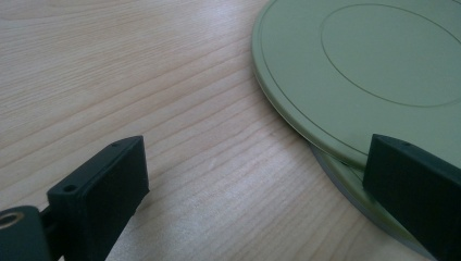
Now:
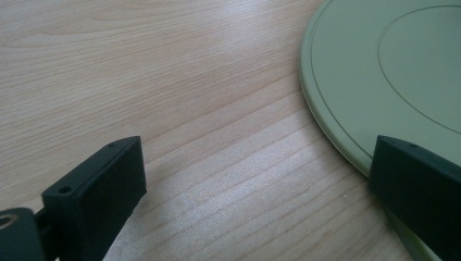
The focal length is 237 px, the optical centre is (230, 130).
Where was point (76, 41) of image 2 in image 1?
[34, 25]
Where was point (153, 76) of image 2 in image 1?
[107, 51]
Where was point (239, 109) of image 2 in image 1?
[184, 73]
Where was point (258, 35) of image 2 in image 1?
[203, 14]
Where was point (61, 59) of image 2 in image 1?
[19, 40]
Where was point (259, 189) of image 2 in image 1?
[199, 134]
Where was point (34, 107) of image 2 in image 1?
out of view
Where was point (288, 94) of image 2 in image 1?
[228, 59]
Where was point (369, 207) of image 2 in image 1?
[294, 142]
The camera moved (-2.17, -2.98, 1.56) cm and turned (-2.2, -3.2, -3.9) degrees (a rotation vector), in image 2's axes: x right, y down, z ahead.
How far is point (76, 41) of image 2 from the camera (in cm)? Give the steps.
In image 1: (34, 25)
Lens distortion: small
Without the rotation = (34, 25) rotated by (2.2, 3.2, 3.9) degrees = (60, 6)
Shift in y = 6 - 41 = -35 px
Pixels from centre = 6 - 130 = -124 px
Depth = (focal length * move down - pixels from centre * move ahead) / shift = (237 * (-2.98) - (-124) * 1.56) / (-35) = (-706.26 - (-193.44)) / (-35) = -512.82 / (-35) = 14.7 cm
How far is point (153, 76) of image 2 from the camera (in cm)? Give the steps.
In image 1: (107, 51)
Lens distortion: small
Without the rotation = (107, 51) rotated by (2.2, 3.2, 3.9) degrees = (128, 35)
Shift in y = 35 - 76 = -41 px
Pixels from centre = 35 - 130 = -95 px
Depth = (focal length * move down - pixels from centre * move ahead) / shift = (237 * (-2.98) - (-95) * 1.56) / (-41) = (-706.26 - (-148.2)) / (-41) = -558.06 / (-41) = 13.6 cm
